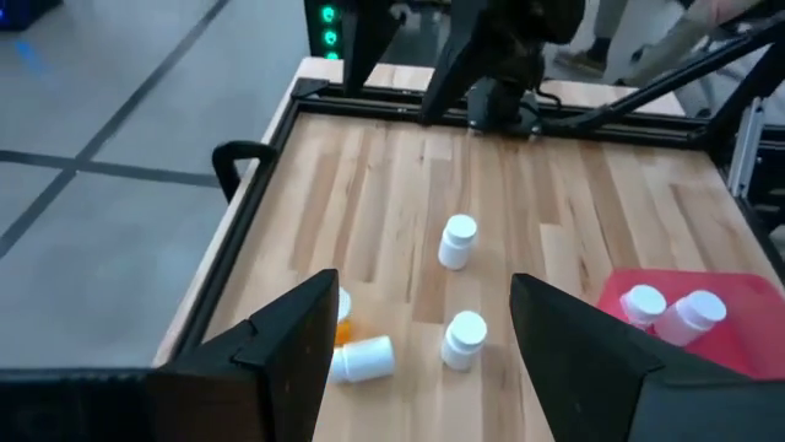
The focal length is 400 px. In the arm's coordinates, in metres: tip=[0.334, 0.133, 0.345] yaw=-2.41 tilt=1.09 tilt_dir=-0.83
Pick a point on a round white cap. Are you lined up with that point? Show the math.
Round white cap: at (461, 225)
Where the gripper would land if lowered straight down: below the picture
Offset right in the picture ≈ 0.066 m
Offset up in the picture ≈ 0.264 m
Picture right, in the arm's axes = (cos(yaw), sin(yaw)) = (cos(-2.41), sin(-2.41)) = (-0.744, -0.668)
Picture up, in the arm's axes = (-sin(yaw), cos(yaw)) = (0.668, -0.744)
Move = offset right × picture right + offset up × picture up = 0.066 × (-0.744, -0.668) + 0.264 × (0.668, -0.744) = (0.127, -0.241) m
Goal = tip + move = (0.334, 0.133) + (0.127, -0.241) = (0.461, -0.108) m
Distance to move = √(0.127² + (-0.241)²) = 0.272 m
Lined up (within 0.02 m)? 0.272 ≥ 0.02, so no
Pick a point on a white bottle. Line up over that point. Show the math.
White bottle: at (691, 317)
Where the gripper would land if lowered straight down: below the picture
Offset right in the picture ≈ 0.305 m
Offset up in the picture ≈ 0.154 m
Picture right, in the arm's axes = (cos(yaw), sin(yaw)) = (cos(-2.41), sin(-2.41)) = (-0.744, -0.668)
Picture up, in the arm's axes = (-sin(yaw), cos(yaw)) = (0.668, -0.744)
Move = offset right × picture right + offset up × picture up = 0.305 × (-0.744, -0.668) + 0.154 × (0.668, -0.744) = (-0.124, -0.318) m
Goal = tip + move = (0.334, 0.133) + (-0.124, -0.318) = (0.210, -0.185) m
Distance to move = √((-0.124)² + (-0.318)²) = 0.341 m
Lined up before moving (within 0.02 m)? 0.341 ≥ 0.02, so no
